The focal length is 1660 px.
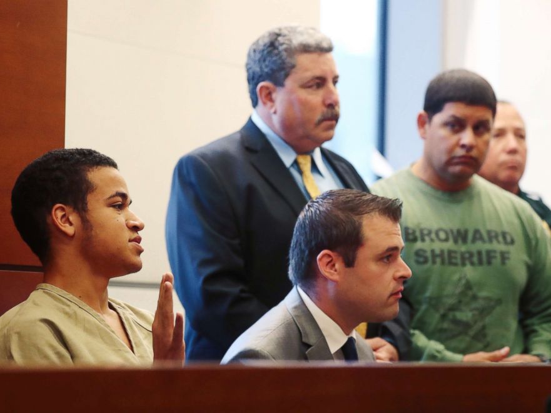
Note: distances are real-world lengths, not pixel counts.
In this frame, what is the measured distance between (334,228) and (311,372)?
96.5 inches

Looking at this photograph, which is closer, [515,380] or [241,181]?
[515,380]

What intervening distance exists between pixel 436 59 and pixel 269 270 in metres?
5.12

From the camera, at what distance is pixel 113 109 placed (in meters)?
6.39

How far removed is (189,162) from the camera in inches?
200

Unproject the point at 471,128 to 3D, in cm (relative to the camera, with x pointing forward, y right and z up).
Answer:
(604, 71, 28)

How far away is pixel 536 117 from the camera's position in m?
10.0

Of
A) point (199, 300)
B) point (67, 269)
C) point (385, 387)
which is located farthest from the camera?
point (199, 300)

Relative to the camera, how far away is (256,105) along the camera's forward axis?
5594mm

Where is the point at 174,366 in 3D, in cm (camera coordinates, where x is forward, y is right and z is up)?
(187, -11, -18)

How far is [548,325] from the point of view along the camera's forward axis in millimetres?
5852

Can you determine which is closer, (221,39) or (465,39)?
(221,39)

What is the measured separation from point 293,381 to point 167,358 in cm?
168

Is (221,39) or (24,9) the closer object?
(24,9)

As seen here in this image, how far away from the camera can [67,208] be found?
3983 mm

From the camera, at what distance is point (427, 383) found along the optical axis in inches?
87.1

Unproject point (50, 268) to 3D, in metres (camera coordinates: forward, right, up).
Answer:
(3.93, -0.53, -0.15)

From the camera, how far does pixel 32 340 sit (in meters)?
3.51

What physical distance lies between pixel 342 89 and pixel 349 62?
0.19 metres

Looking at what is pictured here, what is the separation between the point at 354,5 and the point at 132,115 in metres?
3.47

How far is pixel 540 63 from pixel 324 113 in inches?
191

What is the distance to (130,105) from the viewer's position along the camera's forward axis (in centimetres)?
650

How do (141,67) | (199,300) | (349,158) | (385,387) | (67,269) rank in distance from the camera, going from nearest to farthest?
(385,387), (67,269), (199,300), (141,67), (349,158)
